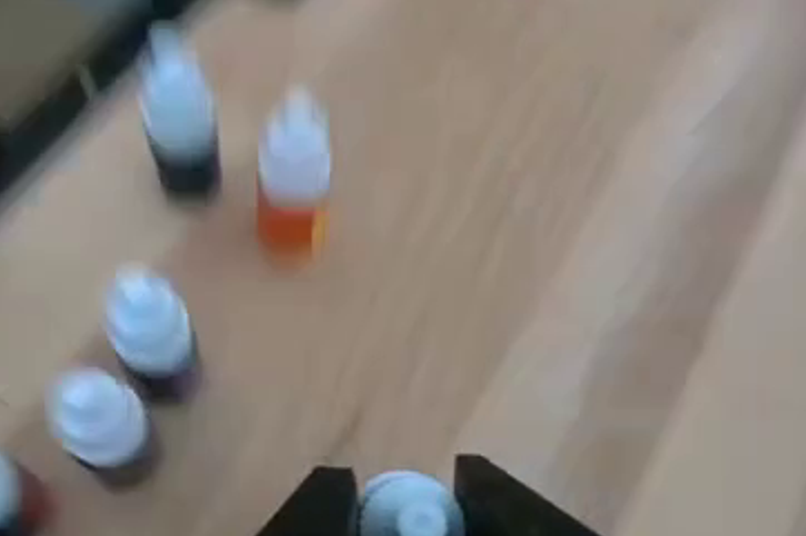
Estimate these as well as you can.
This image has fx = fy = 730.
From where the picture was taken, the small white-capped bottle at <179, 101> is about 17 cm away.
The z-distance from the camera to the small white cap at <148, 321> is 15 cm.
